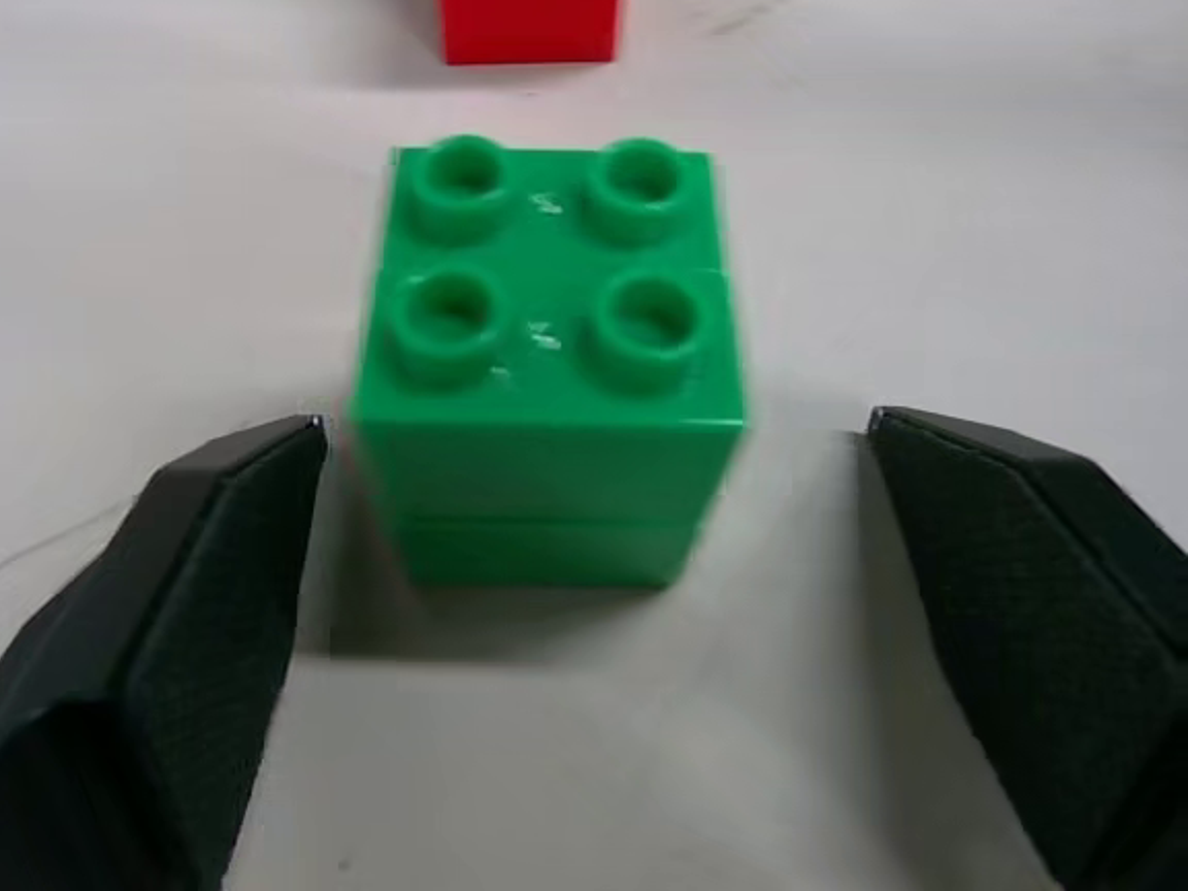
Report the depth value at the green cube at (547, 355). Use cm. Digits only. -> 6.7
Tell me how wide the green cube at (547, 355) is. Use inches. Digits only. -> 1.2
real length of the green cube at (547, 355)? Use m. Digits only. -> 0.045
